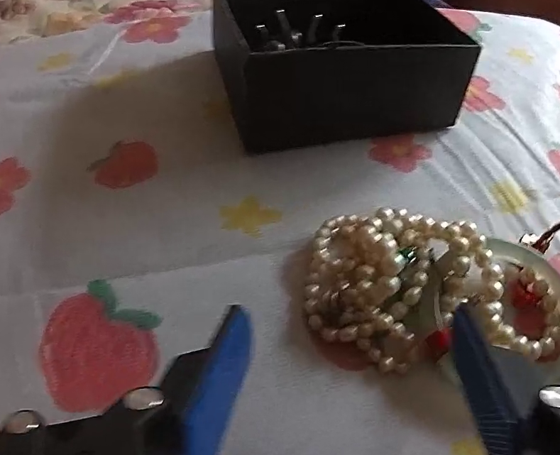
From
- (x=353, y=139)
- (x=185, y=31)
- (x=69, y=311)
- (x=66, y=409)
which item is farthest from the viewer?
(x=185, y=31)

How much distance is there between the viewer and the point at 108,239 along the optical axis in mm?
180

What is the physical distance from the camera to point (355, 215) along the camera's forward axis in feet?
0.634

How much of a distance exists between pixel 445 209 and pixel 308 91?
0.281 ft

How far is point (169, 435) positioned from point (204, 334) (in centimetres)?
8.1

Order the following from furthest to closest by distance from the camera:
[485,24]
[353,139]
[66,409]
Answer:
[485,24] → [353,139] → [66,409]

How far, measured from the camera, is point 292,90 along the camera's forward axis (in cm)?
19.2

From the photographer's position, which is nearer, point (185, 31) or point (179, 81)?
point (179, 81)

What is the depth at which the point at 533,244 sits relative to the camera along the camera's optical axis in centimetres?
18.2

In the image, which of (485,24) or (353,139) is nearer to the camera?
(353,139)

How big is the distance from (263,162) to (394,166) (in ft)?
0.219

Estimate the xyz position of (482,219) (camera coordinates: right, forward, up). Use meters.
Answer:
(0.097, 0.194, 0.003)

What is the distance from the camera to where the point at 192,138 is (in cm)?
22.5

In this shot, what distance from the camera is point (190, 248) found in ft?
0.587

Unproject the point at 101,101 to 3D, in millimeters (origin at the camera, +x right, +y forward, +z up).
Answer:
(-113, 248, 75)

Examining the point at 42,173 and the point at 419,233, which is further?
the point at 42,173

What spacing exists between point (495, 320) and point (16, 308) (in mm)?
187

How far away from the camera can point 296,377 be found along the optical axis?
144mm

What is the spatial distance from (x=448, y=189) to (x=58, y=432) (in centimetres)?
19.6

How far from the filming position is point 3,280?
0.163 metres

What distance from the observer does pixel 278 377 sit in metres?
0.144

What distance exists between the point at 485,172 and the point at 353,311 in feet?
0.401

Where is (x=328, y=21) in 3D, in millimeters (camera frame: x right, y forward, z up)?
(31, 285, 146)
